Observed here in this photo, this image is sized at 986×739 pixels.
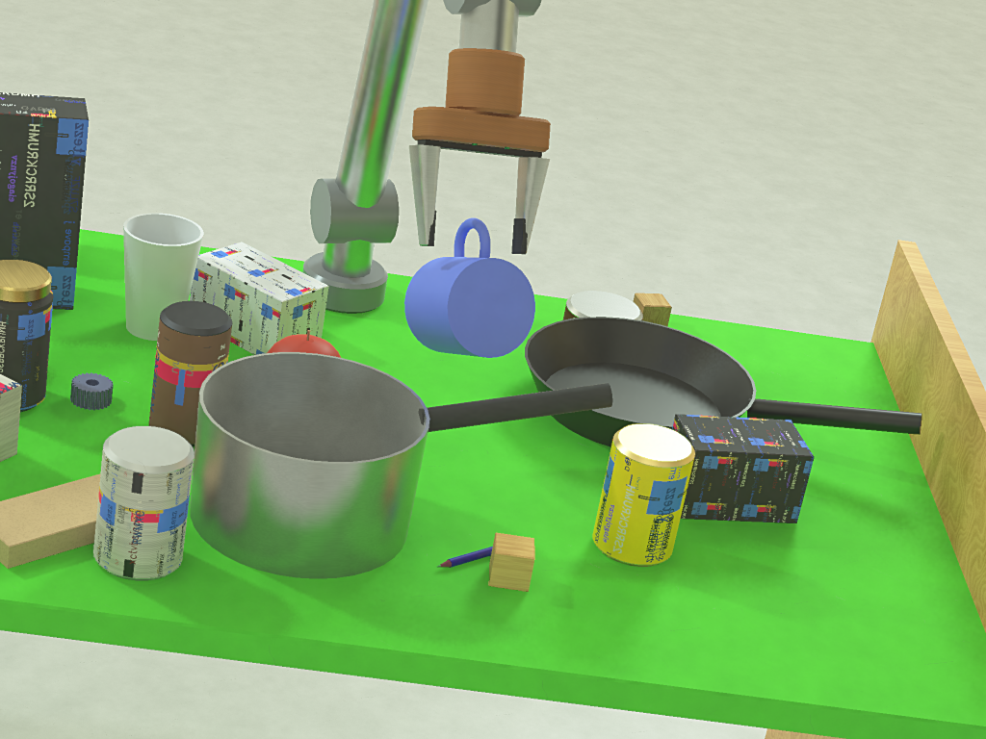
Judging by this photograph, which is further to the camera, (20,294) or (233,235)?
(233,235)

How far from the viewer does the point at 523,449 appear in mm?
2082

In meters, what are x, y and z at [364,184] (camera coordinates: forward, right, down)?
(2.233, -0.134, -0.193)

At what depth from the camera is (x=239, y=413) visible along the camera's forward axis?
1929 mm

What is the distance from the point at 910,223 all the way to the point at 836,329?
2.273 feet

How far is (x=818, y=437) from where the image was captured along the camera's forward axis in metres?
2.210

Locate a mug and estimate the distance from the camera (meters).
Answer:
(470, 301), 1.936 meters

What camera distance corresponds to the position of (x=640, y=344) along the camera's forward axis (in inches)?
89.93

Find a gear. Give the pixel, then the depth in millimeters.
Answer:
[91,391], 2007 millimeters

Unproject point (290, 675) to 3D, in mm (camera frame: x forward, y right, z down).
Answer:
(2870, -272, 411)

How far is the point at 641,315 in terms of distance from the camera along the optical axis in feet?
7.652

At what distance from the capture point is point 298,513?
178.4 cm

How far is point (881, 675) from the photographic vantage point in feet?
5.990

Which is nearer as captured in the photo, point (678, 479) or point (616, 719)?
point (678, 479)

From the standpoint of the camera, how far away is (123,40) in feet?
16.496

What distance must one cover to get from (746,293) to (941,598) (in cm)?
235.8

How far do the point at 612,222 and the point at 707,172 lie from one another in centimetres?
45.5

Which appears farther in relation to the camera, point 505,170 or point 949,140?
point 949,140

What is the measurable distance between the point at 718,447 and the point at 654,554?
13.6 centimetres
